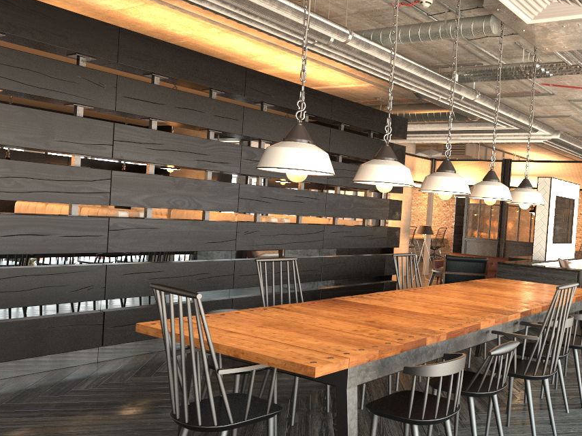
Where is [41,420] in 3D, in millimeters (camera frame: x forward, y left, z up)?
(4068, 1418, -1229)

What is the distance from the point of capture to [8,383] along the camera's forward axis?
16.0ft

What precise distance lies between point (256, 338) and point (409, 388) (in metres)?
2.19

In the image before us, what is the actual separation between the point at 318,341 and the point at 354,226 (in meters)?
4.82

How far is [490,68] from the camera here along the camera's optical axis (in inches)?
211

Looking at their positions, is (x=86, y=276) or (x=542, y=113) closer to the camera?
(x=86, y=276)

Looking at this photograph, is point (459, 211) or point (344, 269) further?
point (459, 211)

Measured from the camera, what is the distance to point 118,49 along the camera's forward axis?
17.5 feet

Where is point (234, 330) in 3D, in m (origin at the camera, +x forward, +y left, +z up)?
(2.88, 0.25, -0.53)

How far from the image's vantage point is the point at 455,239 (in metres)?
18.0

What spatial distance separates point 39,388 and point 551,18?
432cm

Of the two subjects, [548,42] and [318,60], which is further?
[318,60]

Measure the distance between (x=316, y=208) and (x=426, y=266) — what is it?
6.78 metres

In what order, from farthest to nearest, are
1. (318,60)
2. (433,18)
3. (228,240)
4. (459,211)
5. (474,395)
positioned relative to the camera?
(459,211) → (318,60) → (228,240) → (433,18) → (474,395)

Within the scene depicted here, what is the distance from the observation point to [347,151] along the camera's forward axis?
7214 millimetres

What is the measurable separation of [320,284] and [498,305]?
351 cm

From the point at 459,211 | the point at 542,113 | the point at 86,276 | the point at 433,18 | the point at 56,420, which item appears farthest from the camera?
the point at 459,211

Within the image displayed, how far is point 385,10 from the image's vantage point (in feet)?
16.0

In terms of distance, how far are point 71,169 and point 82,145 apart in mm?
209

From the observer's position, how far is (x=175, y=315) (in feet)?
19.0

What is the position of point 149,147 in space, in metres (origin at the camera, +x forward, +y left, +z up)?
(5.55, 1.14, 0.59)

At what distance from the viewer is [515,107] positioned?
26.0 ft

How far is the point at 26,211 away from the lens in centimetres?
689
